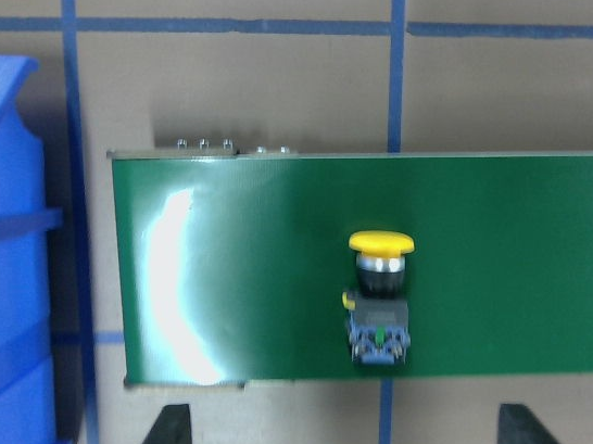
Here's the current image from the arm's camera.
### Which is farther out, point <520, 3> or point <127, 262>?
Point <520, 3>.

### what is distance of point <394, 128> to the camera
Report lengths in inches. Roughly is fine.
16 in.

### Checking: how far is point <202, 30> from my camera right now? Report lengths in inches. Roughly is fine.
16 in.

### Compute the depth of point <453, 59> in camera coordinates. Report lengths in inches. Roughly is fine.
16 in.

### Quick check: how far is point <453, 59> from point <249, 391>? Report lengths in inches. Roughly is fine.
13 in.

### Give me the depth of point <249, 391>. Report lengths in inches. Roughly is fine.
17 in.

### How far away does point <579, 425> sit from the point where this was shot? Report lengths in inches. Roughly is fine.
17 in.

### Q: distance between point <202, 30> and point <394, 128>? Report lengths in inches. Roughly is fine.
7 in.

